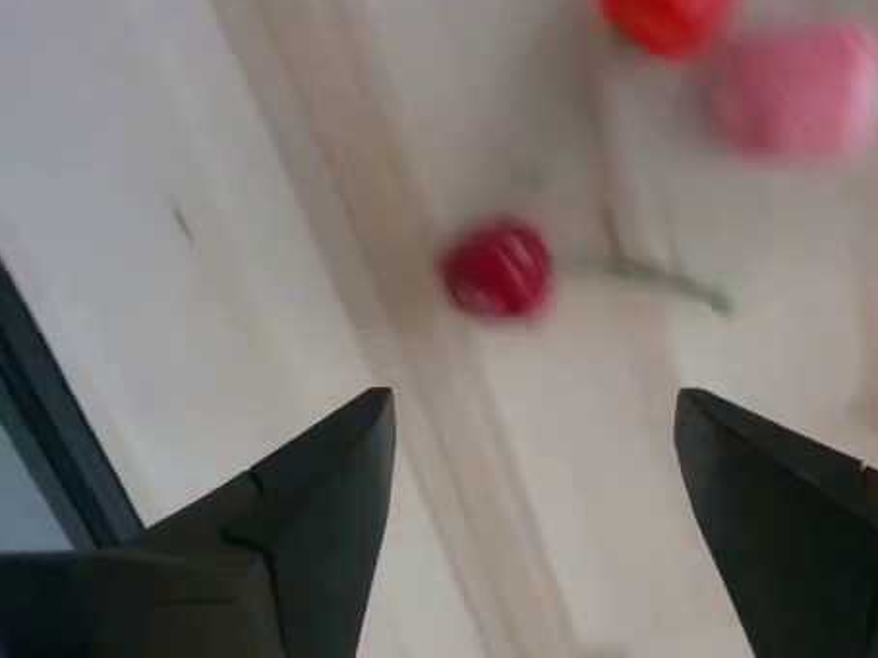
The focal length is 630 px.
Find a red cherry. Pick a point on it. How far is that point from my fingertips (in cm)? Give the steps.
Where the fingertips would meet: at (555, 417), depth ≈ 10.9 cm
Red cherry: at (497, 264), depth ≈ 12.4 cm
Ahead = object depth − fingertip depth = 12.4 − 10.9 = 1.5 cm
Right of the fingertips ≈ -1.0 cm
Down from the fingertips ≈ -2.7 cm
Total distance = √(ahead² + right² + down²) = √(1.5² + (-1.0)² + (-2.7)²) = 3.2 cm
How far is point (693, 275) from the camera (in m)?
0.141
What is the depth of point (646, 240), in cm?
13.9
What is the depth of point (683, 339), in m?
0.145
